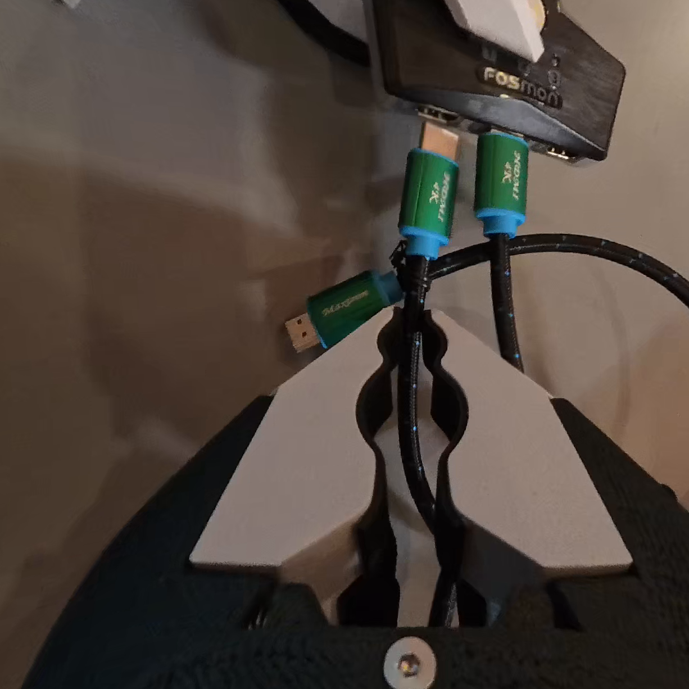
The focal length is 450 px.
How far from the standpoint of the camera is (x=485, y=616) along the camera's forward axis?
0.163 metres

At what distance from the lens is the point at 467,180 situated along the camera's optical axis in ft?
0.625

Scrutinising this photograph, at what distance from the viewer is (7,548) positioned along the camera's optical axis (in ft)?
0.475

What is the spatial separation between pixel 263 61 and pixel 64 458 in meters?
0.154

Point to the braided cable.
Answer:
(408, 396)

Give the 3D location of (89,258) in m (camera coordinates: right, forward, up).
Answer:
(-0.078, 0.160, 0.027)

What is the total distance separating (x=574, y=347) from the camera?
19.0 centimetres

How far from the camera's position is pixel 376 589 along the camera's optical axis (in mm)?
160

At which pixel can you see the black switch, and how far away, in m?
(494, 69), 0.137 m

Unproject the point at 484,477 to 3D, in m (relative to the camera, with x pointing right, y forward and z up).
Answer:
(0.025, 0.074, -0.023)

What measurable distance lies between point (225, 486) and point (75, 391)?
3.77 inches

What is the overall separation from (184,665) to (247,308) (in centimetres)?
12.4

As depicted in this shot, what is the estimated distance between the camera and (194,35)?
17.7 centimetres

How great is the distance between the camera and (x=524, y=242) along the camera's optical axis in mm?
153

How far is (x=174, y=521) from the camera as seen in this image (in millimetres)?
75
